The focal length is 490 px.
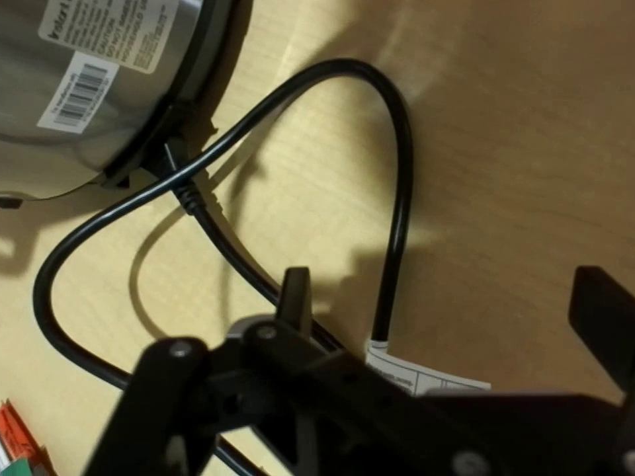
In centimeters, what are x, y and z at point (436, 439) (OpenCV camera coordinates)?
(1.8, 3.1, 7.2)

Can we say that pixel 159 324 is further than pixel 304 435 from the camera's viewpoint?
Yes

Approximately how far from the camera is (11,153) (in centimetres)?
23.1

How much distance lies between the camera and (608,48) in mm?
189

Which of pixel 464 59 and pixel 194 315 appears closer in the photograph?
pixel 464 59

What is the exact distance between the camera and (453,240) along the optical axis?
22.0 centimetres

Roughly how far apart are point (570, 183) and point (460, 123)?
55 mm

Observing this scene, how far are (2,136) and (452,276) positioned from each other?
20.6cm

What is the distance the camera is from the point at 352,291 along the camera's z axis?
0.24 m

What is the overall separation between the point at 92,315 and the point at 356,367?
0.30 metres

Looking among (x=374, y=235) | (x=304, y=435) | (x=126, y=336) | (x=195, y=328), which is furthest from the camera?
(x=126, y=336)

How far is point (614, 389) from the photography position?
0.609ft

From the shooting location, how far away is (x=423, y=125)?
0.23 meters

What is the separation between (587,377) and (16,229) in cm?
39.9

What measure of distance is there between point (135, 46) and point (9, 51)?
49 millimetres

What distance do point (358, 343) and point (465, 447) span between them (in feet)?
0.57

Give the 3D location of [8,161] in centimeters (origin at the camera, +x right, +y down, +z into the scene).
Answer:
(-14.1, -3.5, 23.5)

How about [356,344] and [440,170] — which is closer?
[440,170]

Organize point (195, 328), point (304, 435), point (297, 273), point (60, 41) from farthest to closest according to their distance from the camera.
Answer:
point (195, 328)
point (60, 41)
point (297, 273)
point (304, 435)

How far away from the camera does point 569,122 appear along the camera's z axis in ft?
0.64

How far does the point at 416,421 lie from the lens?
78mm

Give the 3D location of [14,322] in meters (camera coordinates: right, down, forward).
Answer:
(-0.231, 0.065, 0.392)

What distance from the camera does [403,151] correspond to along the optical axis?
0.748 ft
